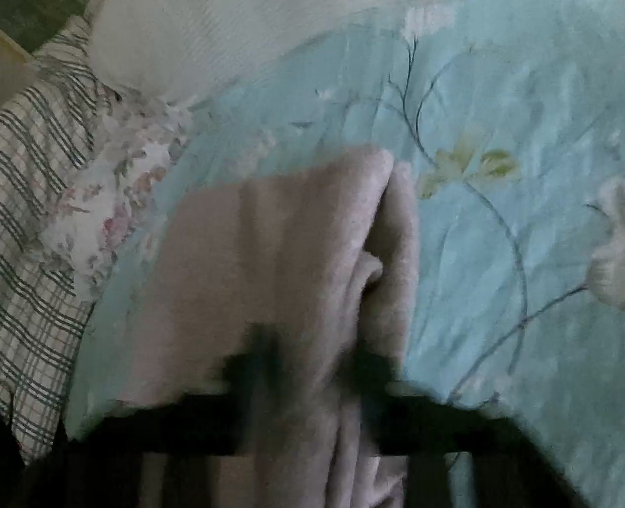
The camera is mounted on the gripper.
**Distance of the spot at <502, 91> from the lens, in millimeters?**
The depth is 169 mm.

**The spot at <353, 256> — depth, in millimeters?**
121 mm from the camera.

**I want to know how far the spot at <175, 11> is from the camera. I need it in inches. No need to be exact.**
The depth is 13 in.

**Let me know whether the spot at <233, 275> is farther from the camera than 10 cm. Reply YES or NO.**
YES

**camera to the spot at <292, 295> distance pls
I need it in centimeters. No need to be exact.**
13 cm.

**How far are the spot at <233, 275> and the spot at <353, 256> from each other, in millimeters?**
89 mm

